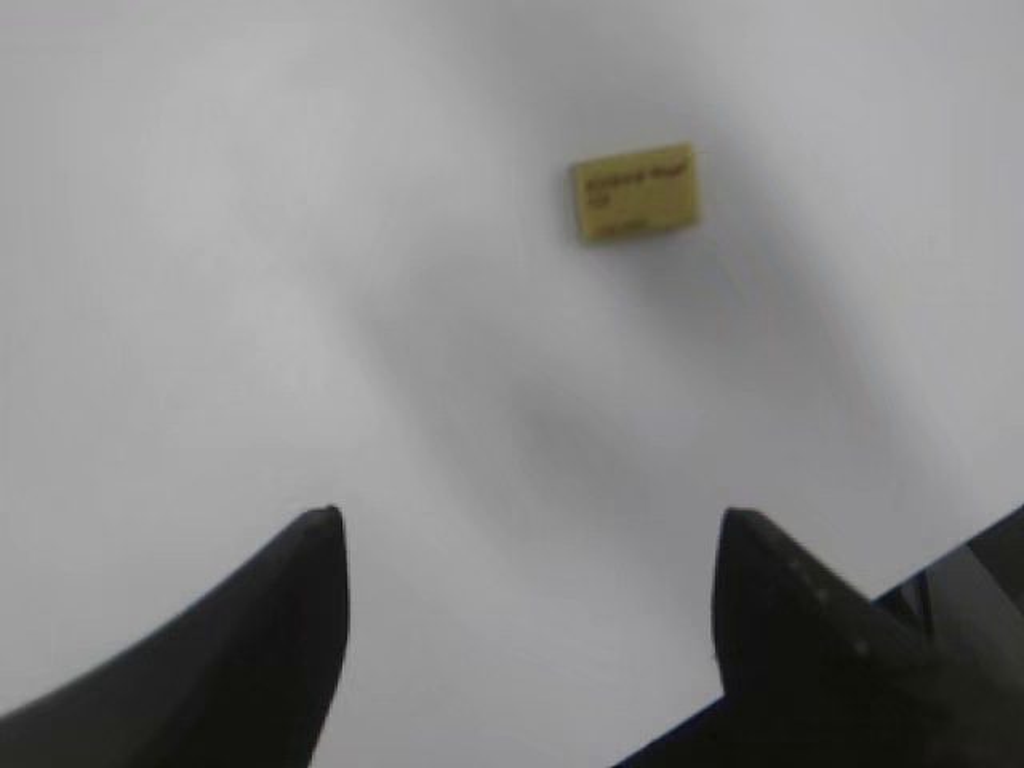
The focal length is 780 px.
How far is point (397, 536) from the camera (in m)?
0.24
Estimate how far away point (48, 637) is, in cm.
23.7
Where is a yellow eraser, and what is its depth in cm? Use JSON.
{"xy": [637, 192], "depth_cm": 21.2}
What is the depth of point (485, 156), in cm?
21.3
